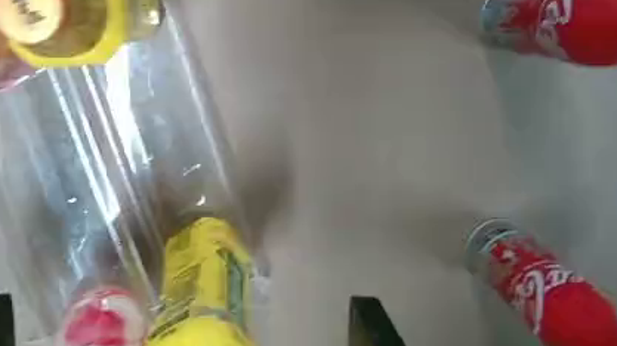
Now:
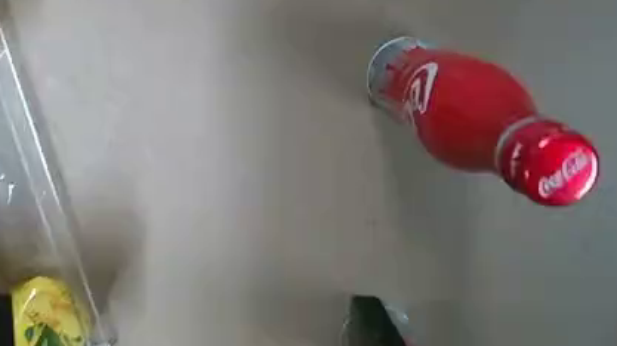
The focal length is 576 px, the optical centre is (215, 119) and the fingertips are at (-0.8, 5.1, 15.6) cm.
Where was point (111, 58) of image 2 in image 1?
[264, 21]
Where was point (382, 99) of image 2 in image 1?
[502, 32]
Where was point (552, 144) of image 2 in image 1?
out of view
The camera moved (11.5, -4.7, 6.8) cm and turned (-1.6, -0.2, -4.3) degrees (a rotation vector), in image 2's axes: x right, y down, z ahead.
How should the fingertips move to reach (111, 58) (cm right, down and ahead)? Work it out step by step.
Match in image 1: (264, 21)
Lens distortion: small
With the camera's turn undone = (264, 21) rotated by (1.6, 0.2, 4.3) degrees = (274, 8)
Disparity in x = 274 - 111 = 163 px
Pixels from centre = 274 - 215 = 59 px
Depth = (focal length * move right - pixels from centre * move ahead) / disparity = (576 * 11.5 - 59 * 6.8) / 163 = (6624 - 401.2) / 163 = 6222.8 / 163 = 38.2 cm
Right of the camera = (x - centre x) * depth / focal length = (111 - 215) * 38.2 / 576 = -6.9 cm
Down from the camera = (y - centre y) * depth / focal length = (58 - 119) * 38.2 / 576 = -4.0 cm
Offset = (right, down, depth) - fingertips = (-6.9, -4.0, 38.2) - (-0.8, 5.1, 15.6) = (-6.1, -9.1, 22.6) cm
Between the fingers? no
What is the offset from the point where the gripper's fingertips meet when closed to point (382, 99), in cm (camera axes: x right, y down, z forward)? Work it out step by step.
Match in image 1: (502, 32)
Lens distortion: small
With the camera's turn undone = (502, 32) rotated by (1.6, 0.2, 4.3) degrees = (512, 37)
Disparity in x = 512 - 382 = 130 px
Pixels from centre = 512 - 215 = 297 px
Depth = (focal length * move right - pixels from centre * move ahead) / disparity = (576 * 11.5 - 297 * 6.8) / 130 = (6624 - 2019.6) / 130 = 4604.4 / 130 = 35.4 cm
Right of the camera = (x - centre x) * depth / focal length = (382 - 215) * 35.4 / 576 = 10.3 cm
Down from the camera = (y - centre y) * depth / focal length = (99 - 119) * 35.4 / 576 = -1.2 cm
Offset = (right, down, depth) - fingertips = (10.3, -1.2, 35.4) - (-0.8, 5.1, 15.6) = (11.1, -6.3, 19.8) cm
Between the fingers? no
